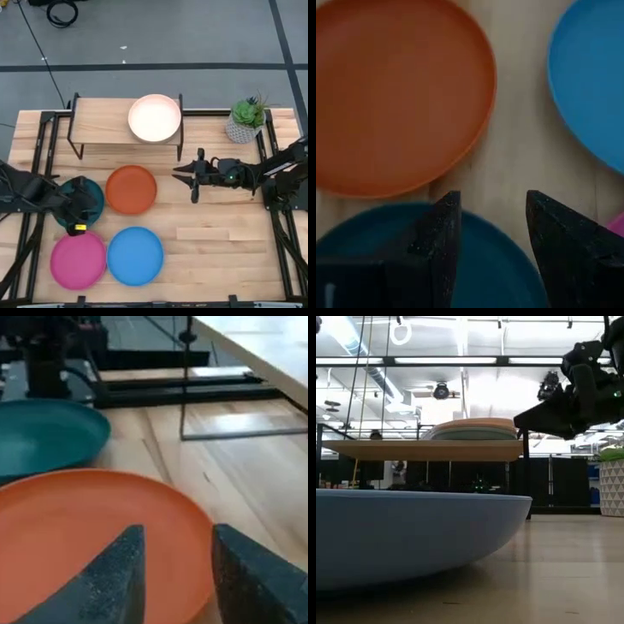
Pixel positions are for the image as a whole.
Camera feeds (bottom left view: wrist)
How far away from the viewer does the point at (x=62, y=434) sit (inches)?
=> around 19.2 inches
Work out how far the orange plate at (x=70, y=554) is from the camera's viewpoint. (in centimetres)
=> around 32.0 centimetres
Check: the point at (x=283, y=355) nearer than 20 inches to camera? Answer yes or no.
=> yes
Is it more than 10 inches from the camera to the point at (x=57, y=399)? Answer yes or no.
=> yes
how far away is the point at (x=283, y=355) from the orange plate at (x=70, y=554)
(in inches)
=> around 8.6 inches
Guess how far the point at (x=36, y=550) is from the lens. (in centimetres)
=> around 32.0 centimetres
